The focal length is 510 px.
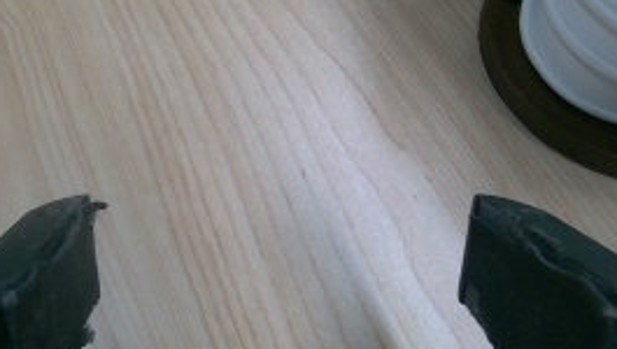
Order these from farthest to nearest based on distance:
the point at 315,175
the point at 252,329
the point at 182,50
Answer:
the point at 182,50
the point at 315,175
the point at 252,329

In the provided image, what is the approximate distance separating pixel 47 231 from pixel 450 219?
0.408ft

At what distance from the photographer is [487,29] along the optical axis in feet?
0.608

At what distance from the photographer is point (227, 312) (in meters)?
0.154

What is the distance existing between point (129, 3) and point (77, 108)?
0.052 metres

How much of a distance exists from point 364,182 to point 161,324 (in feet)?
0.263

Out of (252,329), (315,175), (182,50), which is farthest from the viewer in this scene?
(182,50)

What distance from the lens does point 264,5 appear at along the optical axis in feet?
0.667

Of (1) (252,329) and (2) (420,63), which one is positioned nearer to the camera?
(1) (252,329)

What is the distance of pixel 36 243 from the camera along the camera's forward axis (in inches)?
2.88

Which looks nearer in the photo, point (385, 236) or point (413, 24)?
point (385, 236)

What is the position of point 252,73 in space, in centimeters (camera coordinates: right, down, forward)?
(-2.1, -3.8, 19.0)

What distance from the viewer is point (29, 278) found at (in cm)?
6.5

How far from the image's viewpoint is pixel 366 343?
0.494ft

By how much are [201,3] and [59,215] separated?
5.65 inches

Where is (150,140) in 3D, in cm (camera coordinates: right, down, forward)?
(-5.8, -1.2, 17.9)

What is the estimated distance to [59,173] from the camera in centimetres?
17.4

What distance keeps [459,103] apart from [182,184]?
3.92 inches

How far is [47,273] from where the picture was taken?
0.070 meters

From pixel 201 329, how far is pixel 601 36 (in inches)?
5.46

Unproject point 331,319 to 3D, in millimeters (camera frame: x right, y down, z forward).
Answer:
(7, 44, 153)

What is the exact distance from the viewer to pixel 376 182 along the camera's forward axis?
17.2cm
